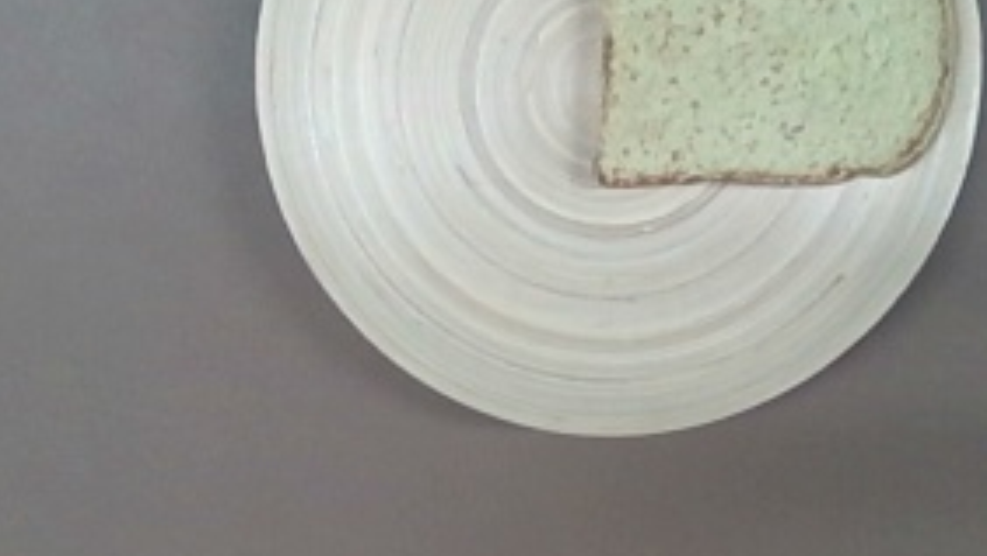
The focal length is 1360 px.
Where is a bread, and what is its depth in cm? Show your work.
Location: (782, 47)
Edge pixels: (602, 46), (952, 53)
Size in the image = sqrt((952 - 602)^2 + (53 - 46)^2) = 350 px
True size: about 14.3 cm
Distance = focal length * true size / size in the image = 1360 * 14.3 / 350 = 55.6 cm
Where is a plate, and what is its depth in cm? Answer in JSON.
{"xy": [565, 302], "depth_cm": 60.6}
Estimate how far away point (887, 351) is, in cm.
62.3
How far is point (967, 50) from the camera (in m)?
0.56
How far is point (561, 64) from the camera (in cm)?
59.8
